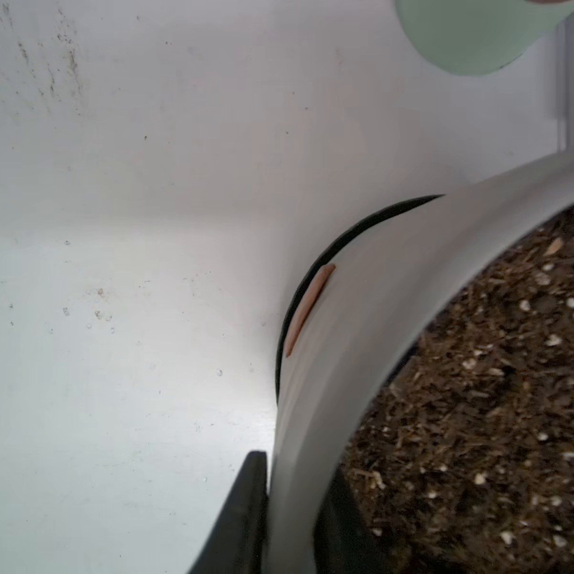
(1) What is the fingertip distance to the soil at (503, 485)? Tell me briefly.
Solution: The straight-line distance between the gripper tips and the soil at (503, 485) is 5.0 in.
